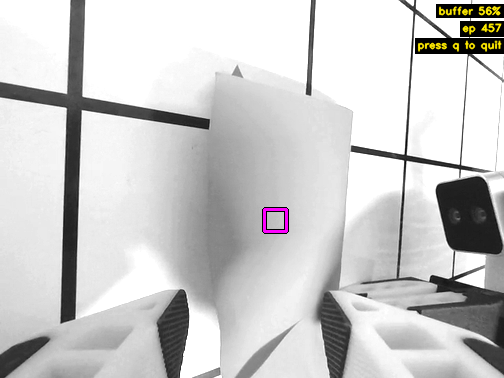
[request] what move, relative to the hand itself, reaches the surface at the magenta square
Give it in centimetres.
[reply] 1cm right, 0cm up and 4cm forward, relative to the hand.
